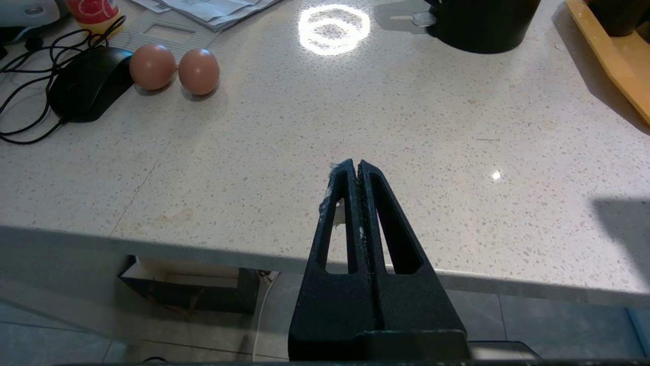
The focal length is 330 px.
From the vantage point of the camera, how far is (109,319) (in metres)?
0.889

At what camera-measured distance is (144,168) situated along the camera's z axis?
33.1 cm

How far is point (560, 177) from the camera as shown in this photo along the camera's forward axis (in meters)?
0.329

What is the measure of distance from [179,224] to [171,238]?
1.3 cm

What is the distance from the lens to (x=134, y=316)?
98.3 cm

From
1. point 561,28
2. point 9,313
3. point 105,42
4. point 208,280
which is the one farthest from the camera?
point 9,313

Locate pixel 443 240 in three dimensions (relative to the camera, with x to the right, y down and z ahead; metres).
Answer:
(0.102, 0.047, 0.288)

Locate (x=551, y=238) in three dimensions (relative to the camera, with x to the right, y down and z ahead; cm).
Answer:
(20.0, 4.6, 29.0)

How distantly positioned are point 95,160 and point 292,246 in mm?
228

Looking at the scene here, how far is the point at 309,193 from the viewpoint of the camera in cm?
31.4

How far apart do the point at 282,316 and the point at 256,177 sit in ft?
2.895

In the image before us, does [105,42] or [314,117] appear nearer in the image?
[314,117]

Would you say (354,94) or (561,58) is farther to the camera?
(561,58)

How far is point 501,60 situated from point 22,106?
0.596 meters

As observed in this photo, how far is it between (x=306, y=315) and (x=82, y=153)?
37.1 centimetres

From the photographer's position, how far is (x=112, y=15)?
429 millimetres

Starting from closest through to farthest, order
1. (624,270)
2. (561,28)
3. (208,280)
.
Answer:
1. (624,270)
2. (561,28)
3. (208,280)

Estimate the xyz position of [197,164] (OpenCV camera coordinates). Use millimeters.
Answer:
(-131, -23, 333)

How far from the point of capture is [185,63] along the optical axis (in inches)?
14.19

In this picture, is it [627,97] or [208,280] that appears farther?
[208,280]

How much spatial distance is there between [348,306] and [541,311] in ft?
4.235

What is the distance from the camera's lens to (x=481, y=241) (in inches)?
11.30

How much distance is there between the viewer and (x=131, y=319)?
97.6 centimetres
